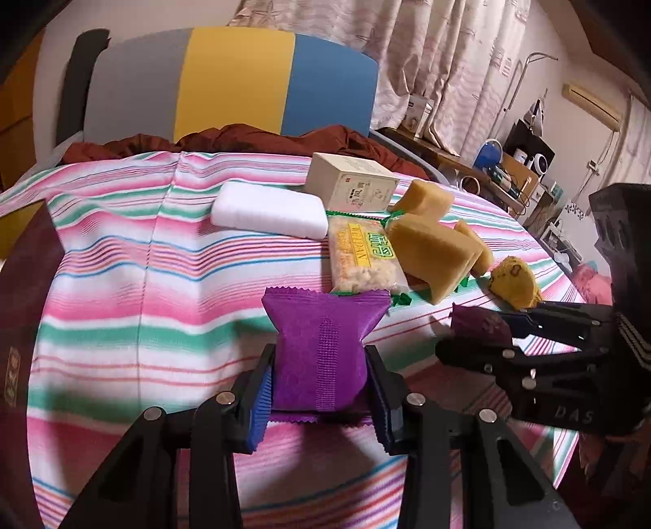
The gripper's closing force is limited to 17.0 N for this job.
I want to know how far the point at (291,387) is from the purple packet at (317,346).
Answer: I'd say 2cm.
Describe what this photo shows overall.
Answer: A black gripper reaches over a bed with a striped cover, where a wrapped packet sits between its jaws. Nearby are a small box, a white rounded object, a clear packet of pale food and several sponge-like blocks. Behind them are a padded headboard, curtains and a cluttered desk, and another black gripper is at the right.
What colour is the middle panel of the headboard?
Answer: The middle panel is yellow.
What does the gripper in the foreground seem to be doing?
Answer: Picking up or placing a packet.
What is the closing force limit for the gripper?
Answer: The closing force limit is 17.0 N.
